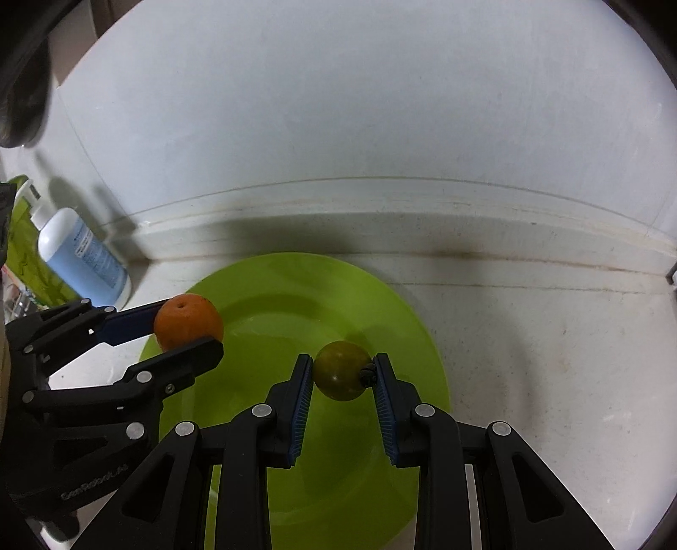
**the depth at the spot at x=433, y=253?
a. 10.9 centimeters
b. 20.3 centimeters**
b

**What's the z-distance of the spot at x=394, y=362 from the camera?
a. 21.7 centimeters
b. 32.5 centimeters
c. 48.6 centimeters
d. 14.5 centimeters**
d

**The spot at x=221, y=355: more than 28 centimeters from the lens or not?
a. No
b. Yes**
a

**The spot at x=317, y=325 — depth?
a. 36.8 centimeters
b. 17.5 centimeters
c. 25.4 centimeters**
b

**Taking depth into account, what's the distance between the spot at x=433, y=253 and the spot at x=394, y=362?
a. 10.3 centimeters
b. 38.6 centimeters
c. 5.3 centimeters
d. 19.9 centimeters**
a

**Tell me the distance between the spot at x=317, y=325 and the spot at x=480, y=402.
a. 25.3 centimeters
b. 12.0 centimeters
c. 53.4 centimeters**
b

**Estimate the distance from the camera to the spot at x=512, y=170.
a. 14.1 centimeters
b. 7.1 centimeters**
a

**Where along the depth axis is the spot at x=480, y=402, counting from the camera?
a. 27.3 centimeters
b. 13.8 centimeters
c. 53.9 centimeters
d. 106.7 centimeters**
b

